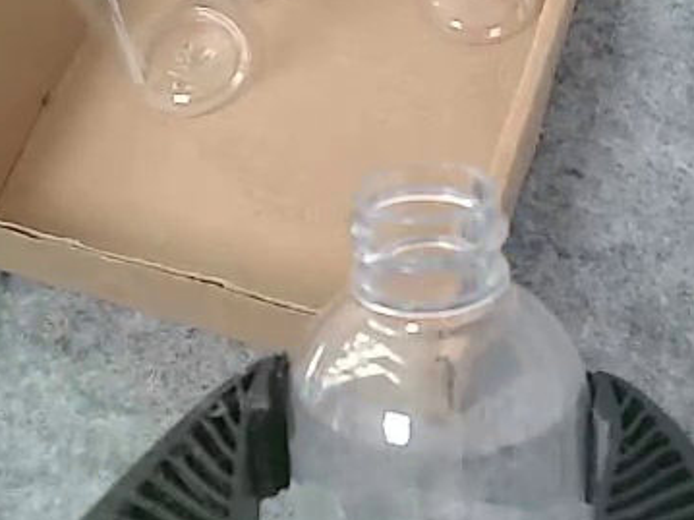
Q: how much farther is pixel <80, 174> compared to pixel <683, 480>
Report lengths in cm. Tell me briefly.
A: By about 18.3 cm.
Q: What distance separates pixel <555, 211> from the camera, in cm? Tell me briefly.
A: 26.0 cm from the camera.
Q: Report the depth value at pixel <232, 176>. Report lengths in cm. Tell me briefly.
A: Maybe 27.8 cm.
